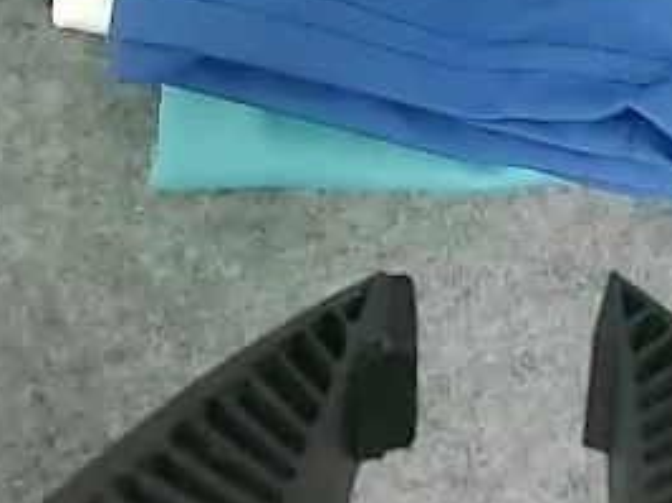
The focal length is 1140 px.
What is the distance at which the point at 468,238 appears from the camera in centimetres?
31.1

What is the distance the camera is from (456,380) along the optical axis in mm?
314

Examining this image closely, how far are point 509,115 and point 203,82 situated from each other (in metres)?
0.064

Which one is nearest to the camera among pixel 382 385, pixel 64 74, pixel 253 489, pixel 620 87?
pixel 253 489

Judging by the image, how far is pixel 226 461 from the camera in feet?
0.339

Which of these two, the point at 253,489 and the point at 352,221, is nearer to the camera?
the point at 253,489

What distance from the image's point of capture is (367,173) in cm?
26.2

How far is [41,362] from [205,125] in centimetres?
8.0

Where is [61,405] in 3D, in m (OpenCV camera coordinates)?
(-0.066, 0.037, 0.296)

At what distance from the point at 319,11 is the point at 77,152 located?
8.7cm

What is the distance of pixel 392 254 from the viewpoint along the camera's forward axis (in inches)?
12.09

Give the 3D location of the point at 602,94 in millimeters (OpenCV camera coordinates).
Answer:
(55, -32, 230)

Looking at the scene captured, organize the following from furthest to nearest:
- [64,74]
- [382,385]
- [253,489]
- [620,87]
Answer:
[64,74], [620,87], [382,385], [253,489]

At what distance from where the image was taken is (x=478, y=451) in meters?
0.318

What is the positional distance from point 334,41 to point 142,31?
0.038 meters

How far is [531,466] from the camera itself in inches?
12.66

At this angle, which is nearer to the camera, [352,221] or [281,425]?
[281,425]

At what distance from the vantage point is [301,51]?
0.755ft

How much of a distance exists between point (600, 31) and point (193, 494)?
16.3 cm

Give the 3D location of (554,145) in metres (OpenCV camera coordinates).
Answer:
(0.046, -0.022, 0.238)

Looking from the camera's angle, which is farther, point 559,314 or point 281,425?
point 559,314

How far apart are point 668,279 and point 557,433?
0.178ft

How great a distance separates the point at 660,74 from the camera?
22.7 cm
